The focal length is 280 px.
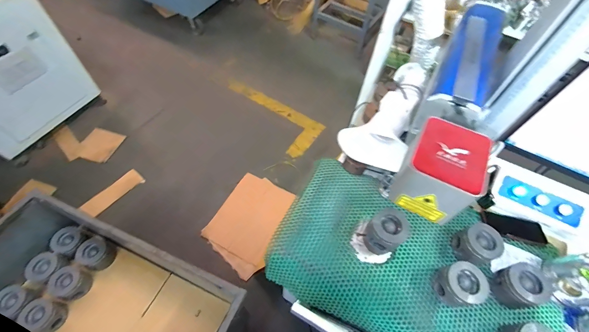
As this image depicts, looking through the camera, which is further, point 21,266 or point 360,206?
point 21,266

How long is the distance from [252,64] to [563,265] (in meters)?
2.403

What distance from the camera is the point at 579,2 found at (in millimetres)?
431

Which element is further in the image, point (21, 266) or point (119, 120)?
point (119, 120)

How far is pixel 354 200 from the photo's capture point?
798mm

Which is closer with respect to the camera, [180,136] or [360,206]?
[360,206]

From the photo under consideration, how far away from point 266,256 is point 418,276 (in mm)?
388

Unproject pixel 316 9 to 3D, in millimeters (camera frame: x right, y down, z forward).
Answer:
(184, -1334, 2359)

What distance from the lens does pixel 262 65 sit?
2.527 m

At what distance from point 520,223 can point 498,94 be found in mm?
469

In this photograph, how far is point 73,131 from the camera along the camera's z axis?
1797 mm

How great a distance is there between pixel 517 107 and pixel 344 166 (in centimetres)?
44.7

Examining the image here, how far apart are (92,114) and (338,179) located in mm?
1948

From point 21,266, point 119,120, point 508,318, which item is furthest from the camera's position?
point 119,120

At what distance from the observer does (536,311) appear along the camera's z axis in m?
0.662

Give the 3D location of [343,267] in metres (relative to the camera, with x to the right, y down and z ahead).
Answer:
(0.122, 0.255, 0.692)

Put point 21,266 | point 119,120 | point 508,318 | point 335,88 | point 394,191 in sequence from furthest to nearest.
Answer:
point 335,88 → point 119,120 → point 21,266 → point 508,318 → point 394,191

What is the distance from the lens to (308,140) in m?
1.950

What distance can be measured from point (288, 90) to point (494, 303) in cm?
227.4

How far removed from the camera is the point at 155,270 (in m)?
0.966

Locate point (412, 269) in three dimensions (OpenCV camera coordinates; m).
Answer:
(0.301, 0.263, 0.702)

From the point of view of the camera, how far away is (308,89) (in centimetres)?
260.8

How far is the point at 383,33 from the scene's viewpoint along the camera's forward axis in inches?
30.59
